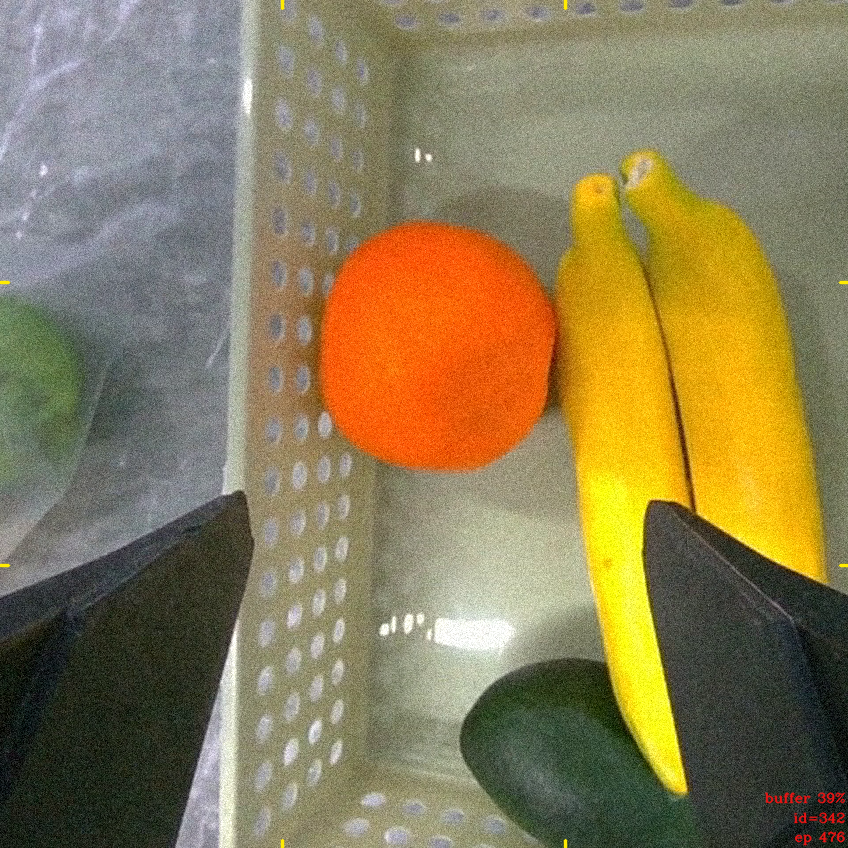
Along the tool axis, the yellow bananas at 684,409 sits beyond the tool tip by 6.9 cm.
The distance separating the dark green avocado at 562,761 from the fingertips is 11.3 cm.
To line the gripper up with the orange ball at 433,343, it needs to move 0.6 cm left.
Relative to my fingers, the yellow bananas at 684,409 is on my right.
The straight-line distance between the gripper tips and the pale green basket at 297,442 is 9.7 cm.
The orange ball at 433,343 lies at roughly 20.9 cm from the camera.
